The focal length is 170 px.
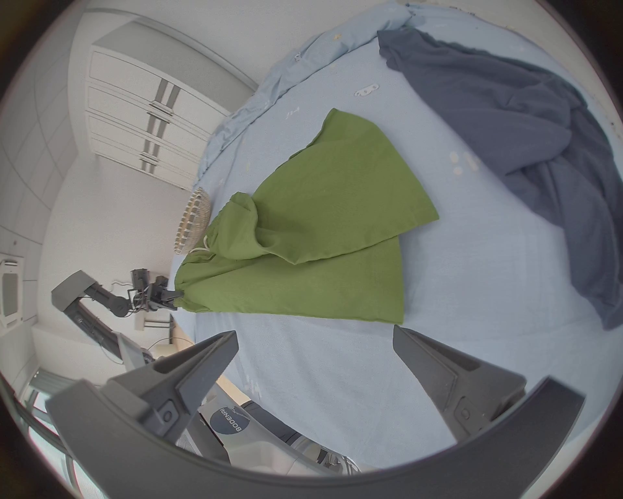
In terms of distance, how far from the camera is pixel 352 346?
0.156 m

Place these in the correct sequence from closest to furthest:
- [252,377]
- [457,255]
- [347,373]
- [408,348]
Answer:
1. [408,348]
2. [457,255]
3. [347,373]
4. [252,377]

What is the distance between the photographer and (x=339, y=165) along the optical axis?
8.01 inches

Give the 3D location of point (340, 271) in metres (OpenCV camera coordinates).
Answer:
(0.030, 0.022, 0.169)

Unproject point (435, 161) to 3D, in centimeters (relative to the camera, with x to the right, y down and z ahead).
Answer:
(13.7, -9.7, 14.5)

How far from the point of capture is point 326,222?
203mm

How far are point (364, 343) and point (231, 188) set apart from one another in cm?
55.0

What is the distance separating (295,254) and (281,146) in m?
0.309

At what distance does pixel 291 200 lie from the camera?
25.2 cm

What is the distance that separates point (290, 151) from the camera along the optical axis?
1.071 feet

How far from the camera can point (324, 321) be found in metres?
0.184

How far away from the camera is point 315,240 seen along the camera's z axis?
0.204m

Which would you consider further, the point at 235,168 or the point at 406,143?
the point at 235,168

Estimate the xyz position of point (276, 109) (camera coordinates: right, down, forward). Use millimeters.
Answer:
(-119, -489, 477)

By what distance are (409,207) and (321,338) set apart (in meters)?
0.169

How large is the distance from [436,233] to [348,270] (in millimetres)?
93

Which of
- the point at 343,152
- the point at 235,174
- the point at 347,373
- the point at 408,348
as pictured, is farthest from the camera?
the point at 235,174

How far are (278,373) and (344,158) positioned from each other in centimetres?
30.7

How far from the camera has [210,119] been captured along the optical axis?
3.436 feet

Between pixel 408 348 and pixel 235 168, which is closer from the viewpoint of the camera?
pixel 408 348

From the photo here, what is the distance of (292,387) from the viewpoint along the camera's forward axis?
0.185 m

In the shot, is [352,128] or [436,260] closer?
[436,260]

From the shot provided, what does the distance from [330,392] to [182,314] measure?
0.700 meters
